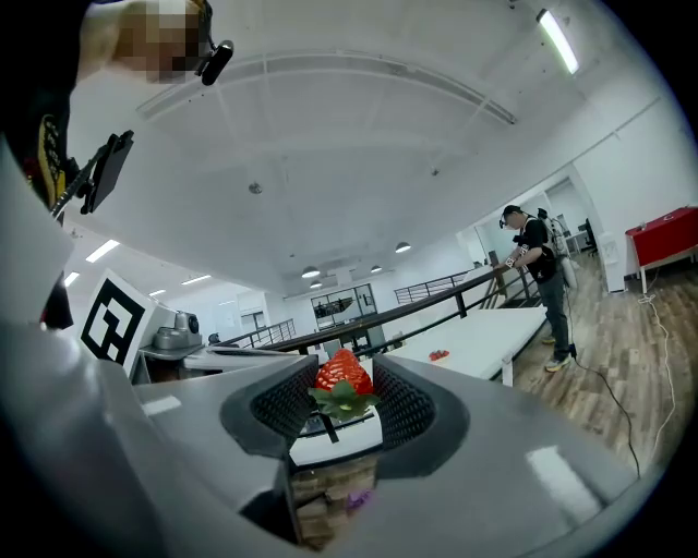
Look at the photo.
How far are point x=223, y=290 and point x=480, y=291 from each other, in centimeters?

787.4 cm

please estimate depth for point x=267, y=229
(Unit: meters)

3.687 m

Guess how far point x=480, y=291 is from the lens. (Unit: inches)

127.3 in

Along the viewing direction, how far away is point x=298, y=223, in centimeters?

394.2 cm

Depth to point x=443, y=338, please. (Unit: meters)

0.963 m

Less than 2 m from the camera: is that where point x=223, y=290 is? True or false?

false

